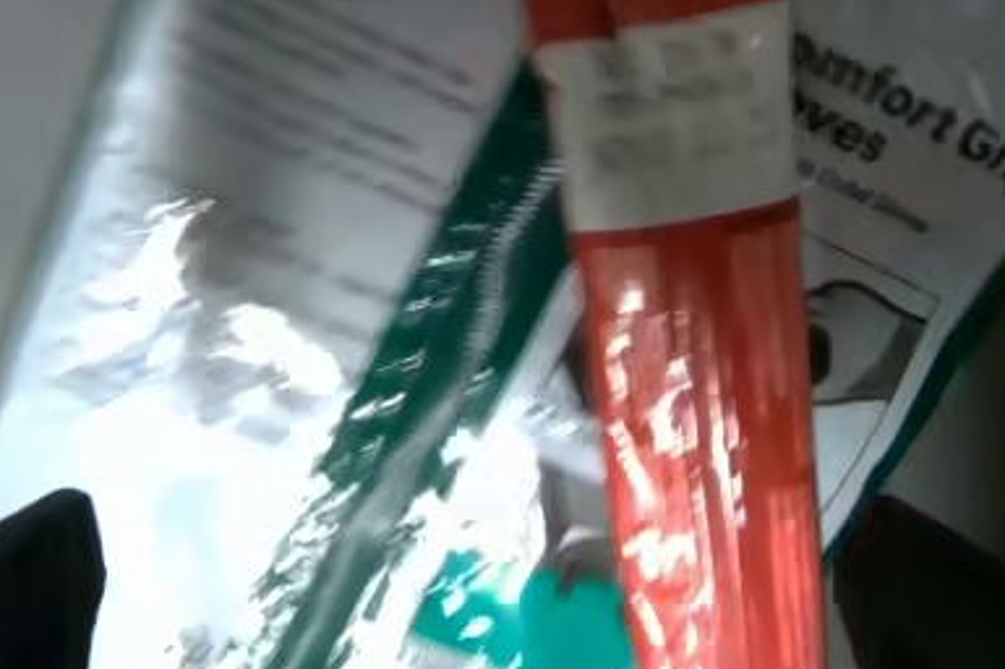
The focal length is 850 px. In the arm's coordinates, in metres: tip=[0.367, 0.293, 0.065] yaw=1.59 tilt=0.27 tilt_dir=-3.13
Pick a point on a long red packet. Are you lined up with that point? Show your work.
Long red packet: pixel (693, 291)
Spot straight below the gripper: (455, 424)
Gap right in the picture ≈ 0.030 m
Gap up in the picture ≈ 0.023 m
Picture right, in the arm's axes = (cos(yaw), sin(yaw)) = (cos(1.59), sin(1.59)) = (-0.019, 1.000)
Picture up, in the arm's axes = (-sin(yaw), cos(yaw)) = (-1.000, -0.019)
Move = gap right × picture right + gap up × picture up = 0.030 × (-0.019, 1.000) + 0.023 × (-1.000, -0.019) = (-0.024, 0.030) m
Target = tip + move = (0.367, 0.293) + (-0.024, 0.030) = (0.343, 0.323) m
Distance to move = √((-0.024)² + 0.030²) = 0.038 m
Lined up (within 0.02 m)? 0.038 ≥ 0.02, so no
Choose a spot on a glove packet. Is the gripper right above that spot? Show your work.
Glove packet: pixel (954, 134)
Spot straight below the gripper: (455, 424)
Gap right in the picture ≈ 0.068 m
Gap up in the picture ≈ 0.044 m
Picture right, in the arm's axes = (cos(yaw), sin(yaw)) = (cos(1.59), sin(1.59)) = (-0.019, 1.000)
Picture up, in the arm's axes = (-sin(yaw), cos(yaw)) = (-1.000, -0.019)
Move = gap right × picture right + gap up × picture up = 0.068 × (-0.019, 1.000) + 0.044 × (-1.000, -0.019) = (-0.045, 0.067) m
Target = tip + move = (0.367, 0.293) + (-0.045, 0.067) = (0.322, 0.360) m
Distance to move = √((-0.045)² + 0.067²) = 0.081 m
Lined up (within 0.02 m)? 0.081 ≥ 0.02, so no
